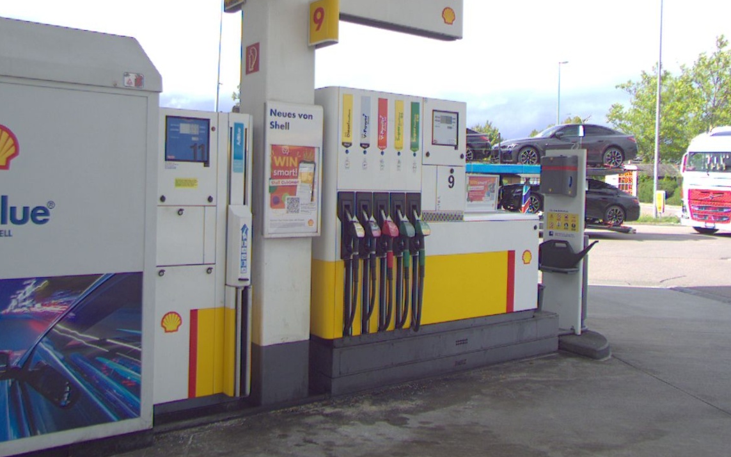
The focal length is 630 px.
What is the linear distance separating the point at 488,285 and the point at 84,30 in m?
3.77

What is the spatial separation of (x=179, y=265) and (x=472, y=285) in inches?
103

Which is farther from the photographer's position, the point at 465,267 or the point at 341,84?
the point at 465,267

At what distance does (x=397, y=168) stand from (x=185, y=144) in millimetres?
1693

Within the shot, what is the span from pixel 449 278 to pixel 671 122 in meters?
75.5

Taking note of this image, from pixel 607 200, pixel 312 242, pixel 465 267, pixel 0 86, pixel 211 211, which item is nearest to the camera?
pixel 0 86

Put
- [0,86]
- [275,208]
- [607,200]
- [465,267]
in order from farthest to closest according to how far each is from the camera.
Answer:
1. [607,200]
2. [465,267]
3. [275,208]
4. [0,86]

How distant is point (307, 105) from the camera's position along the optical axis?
429cm

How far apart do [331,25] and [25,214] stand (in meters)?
2.21

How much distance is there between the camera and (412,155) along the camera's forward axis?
494 centimetres

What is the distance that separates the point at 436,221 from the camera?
5.12 metres

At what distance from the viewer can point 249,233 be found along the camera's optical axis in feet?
14.0

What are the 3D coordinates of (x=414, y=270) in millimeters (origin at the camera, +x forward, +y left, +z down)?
(4876, -359, 302)

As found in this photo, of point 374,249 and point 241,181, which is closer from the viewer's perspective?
point 241,181

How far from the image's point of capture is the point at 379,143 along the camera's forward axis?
470 centimetres

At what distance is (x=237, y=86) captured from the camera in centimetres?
423

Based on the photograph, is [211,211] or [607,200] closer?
[211,211]

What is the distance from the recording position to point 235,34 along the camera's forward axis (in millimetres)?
4254

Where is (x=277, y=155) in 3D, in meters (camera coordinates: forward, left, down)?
(4.17, 0.60, -0.47)

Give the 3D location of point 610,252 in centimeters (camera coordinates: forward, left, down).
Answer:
(1610, -586, 53)

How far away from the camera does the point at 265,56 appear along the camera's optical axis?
4.06m

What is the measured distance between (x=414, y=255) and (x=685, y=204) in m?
23.3

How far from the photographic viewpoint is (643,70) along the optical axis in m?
73.1
